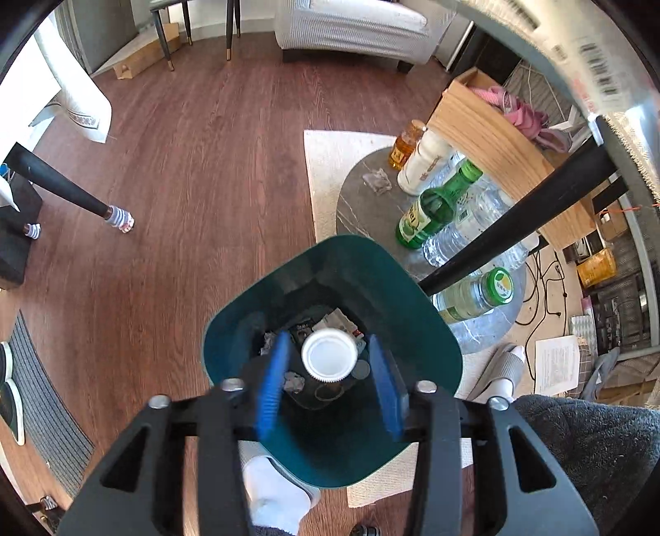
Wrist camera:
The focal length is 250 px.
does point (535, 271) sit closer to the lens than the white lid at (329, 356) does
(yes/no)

No.

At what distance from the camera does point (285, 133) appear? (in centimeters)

66.0

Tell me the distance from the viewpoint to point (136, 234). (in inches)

19.8

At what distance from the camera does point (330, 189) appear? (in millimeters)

617

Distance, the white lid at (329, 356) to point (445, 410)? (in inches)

2.6

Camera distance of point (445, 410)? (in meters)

0.061

